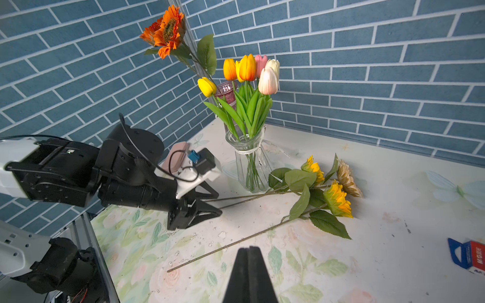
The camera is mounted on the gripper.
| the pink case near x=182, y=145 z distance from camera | 766 millimeters |
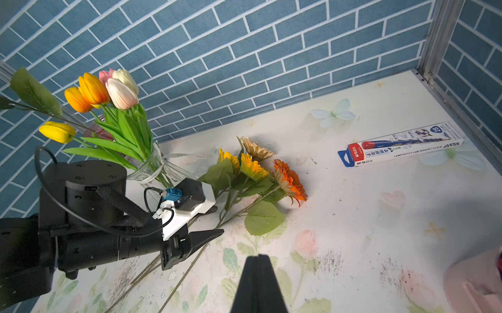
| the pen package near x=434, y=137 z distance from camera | 353 millimeters |
